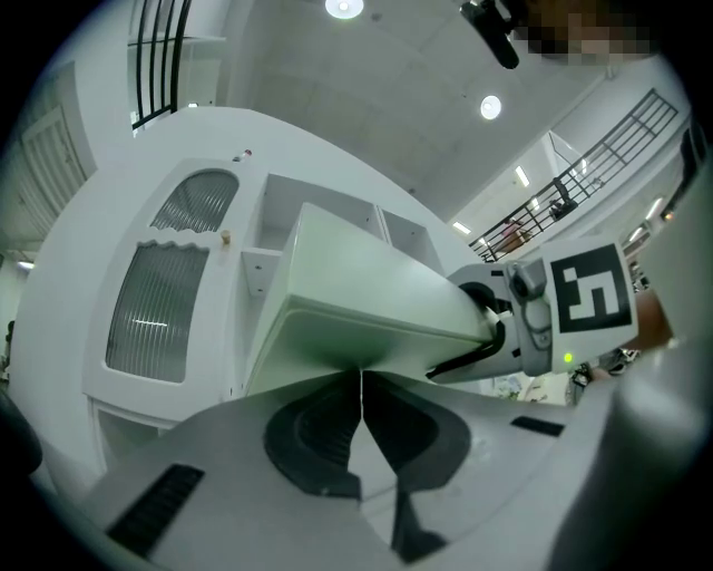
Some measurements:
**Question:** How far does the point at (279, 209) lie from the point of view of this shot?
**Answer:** 22.0 inches

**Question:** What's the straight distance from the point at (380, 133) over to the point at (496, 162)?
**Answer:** 130.3 inches

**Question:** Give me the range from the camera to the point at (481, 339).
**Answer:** 4.8 inches

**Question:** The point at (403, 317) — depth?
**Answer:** 3.1 inches

